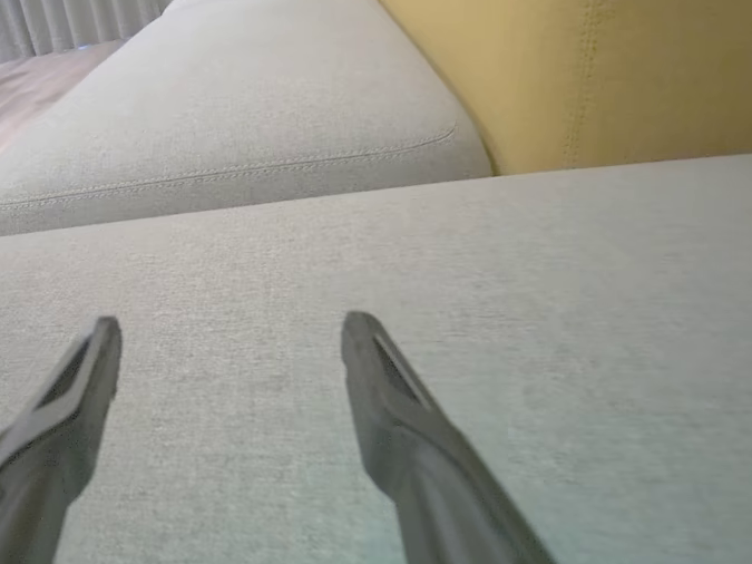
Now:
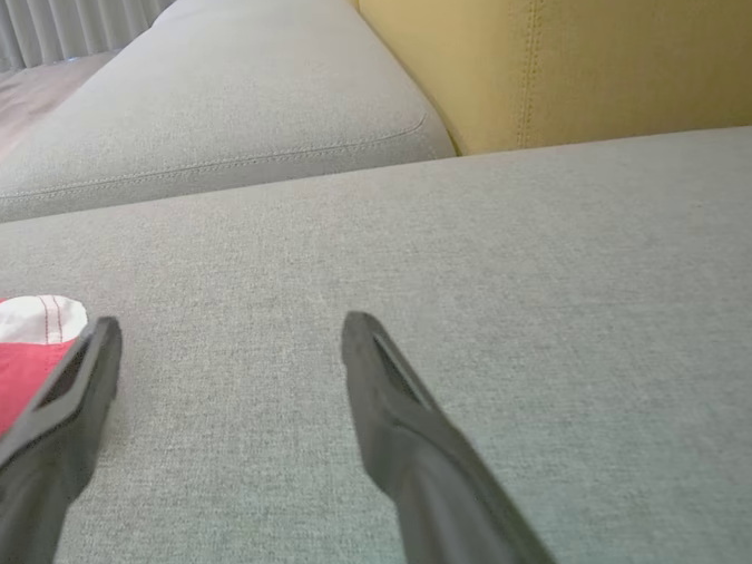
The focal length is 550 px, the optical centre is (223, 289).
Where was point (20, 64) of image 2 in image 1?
[30, 51]
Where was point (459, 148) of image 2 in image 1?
[495, 159]
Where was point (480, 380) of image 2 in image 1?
[566, 533]
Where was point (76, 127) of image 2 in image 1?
[71, 127]
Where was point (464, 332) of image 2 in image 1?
[536, 449]
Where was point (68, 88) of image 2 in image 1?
[76, 78]
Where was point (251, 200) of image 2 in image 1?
[258, 227]
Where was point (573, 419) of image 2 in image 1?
out of view
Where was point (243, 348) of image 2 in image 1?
[240, 453]
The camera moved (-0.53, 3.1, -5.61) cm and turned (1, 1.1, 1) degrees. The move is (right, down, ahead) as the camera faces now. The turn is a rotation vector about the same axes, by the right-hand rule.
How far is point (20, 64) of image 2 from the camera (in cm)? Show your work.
In image 1: (30, 51)
Lens distortion: small
Without the rotation = (30, 51) rotated by (-1, -1.1, -1) degrees = (15, 64)
Disparity in x = 15 - 20 = -5 px, too small to triangulate
Estimated depth ≈ 368.8 cm
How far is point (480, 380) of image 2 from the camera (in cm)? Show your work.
In image 1: (566, 533)
Lens distortion: small
Without the rotation = (566, 533) rotated by (-1, -1.1, -1) degrees = (558, 536)
Disparity in y = 536 - 380 = 156 px
Pixels from centre = 536 - 289 = 247 px
Depth = (focal length · move down - pixels from centre · move ahead) / disparity = (550 · 3.1 - 247 · (-5.61)) / 156 = (1705 - (-1385.67)) / 156 = 3090.67 / 156 = 19.8 cm
